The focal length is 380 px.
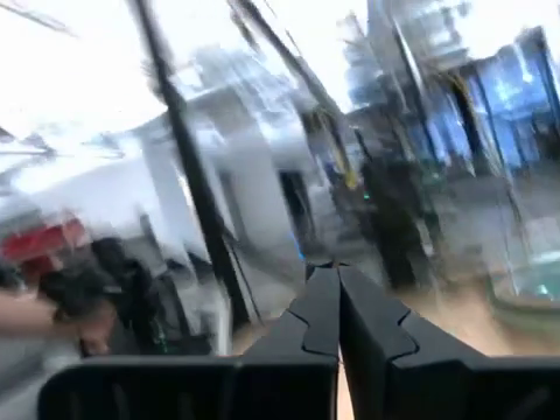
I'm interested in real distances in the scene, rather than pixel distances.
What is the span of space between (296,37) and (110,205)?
2538 millimetres

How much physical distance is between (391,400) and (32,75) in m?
4.23

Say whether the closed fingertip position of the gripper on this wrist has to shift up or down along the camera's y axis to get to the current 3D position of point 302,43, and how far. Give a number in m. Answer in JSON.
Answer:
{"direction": "up", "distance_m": 1.577}

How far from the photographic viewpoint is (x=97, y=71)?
3675 mm

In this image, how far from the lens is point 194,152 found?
844 millimetres

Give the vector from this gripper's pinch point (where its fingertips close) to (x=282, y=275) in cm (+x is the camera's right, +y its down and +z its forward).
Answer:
(-1.0, 12.9, 74.6)

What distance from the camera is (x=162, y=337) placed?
3.010ft

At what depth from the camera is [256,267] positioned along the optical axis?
0.87 m

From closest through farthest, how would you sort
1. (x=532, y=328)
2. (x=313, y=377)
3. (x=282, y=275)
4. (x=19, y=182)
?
(x=313, y=377)
(x=532, y=328)
(x=282, y=275)
(x=19, y=182)

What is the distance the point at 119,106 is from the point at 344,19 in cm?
238.0

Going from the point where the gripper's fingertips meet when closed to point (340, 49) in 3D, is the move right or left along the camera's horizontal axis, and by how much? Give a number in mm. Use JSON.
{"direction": "right", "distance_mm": 554}

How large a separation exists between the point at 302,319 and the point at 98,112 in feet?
14.18

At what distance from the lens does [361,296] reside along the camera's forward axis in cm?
8.3

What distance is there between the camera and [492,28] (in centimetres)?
335.0

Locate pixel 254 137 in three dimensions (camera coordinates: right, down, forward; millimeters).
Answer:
(-235, -706, 3710)

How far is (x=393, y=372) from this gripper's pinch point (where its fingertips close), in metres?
0.05

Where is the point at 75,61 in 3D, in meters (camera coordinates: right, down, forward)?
(-1.847, -1.348, 3.549)

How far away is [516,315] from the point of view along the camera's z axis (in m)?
0.50

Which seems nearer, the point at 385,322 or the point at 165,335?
the point at 385,322

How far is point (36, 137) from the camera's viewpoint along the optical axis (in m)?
3.79

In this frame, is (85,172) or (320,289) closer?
(320,289)

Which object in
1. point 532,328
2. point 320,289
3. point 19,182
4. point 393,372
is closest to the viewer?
point 393,372

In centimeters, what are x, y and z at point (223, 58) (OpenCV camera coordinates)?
(-53.0, -143.4, 364.4)

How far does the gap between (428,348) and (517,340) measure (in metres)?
0.53

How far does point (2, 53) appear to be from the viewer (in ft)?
10.71

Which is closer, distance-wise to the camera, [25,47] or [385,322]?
[385,322]

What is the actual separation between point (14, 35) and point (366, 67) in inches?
118.24
